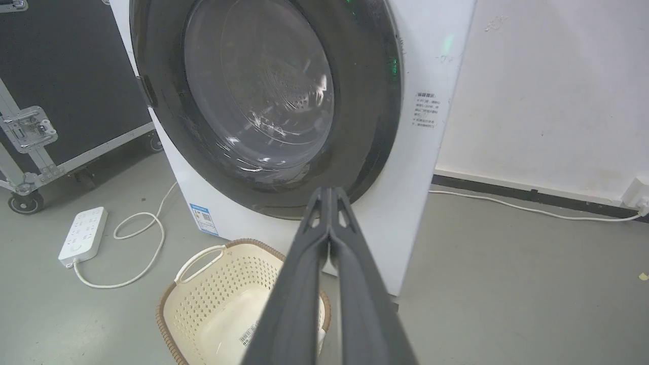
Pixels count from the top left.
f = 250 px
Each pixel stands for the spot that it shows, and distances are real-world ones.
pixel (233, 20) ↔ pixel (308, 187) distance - 11.7 inches
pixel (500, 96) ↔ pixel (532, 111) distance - 4.1 inches
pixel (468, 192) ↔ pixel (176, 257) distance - 40.3 inches
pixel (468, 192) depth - 36.6 inches
